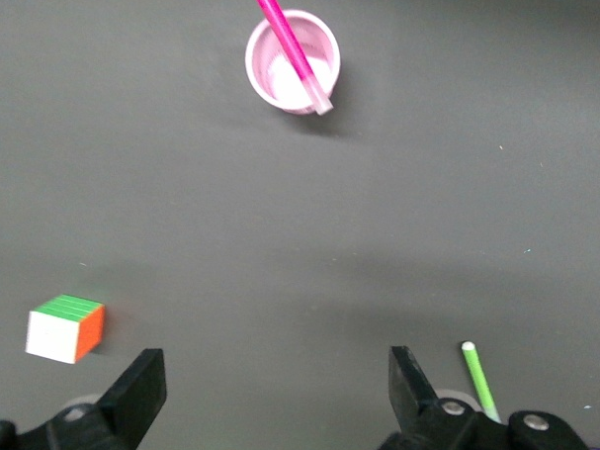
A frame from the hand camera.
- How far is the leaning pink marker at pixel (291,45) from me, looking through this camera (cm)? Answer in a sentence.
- Measured from the camera, the leaning pink marker at pixel (291,45) is 34.0 centimeters away.
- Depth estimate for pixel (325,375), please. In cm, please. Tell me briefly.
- In camera coordinates, pixel (325,375) has a depth of 52.5 centimeters.
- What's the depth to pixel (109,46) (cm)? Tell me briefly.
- In camera coordinates, pixel (109,46) has a depth of 45.9 centimeters.
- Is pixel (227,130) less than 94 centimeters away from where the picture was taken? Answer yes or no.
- yes
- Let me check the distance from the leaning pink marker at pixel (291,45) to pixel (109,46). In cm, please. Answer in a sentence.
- The actual distance between the leaning pink marker at pixel (291,45) and pixel (109,46) is close to 25.7 centimeters.
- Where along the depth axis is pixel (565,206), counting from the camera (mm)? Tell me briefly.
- The z-distance from the camera to pixel (565,206) is 464 millimeters.
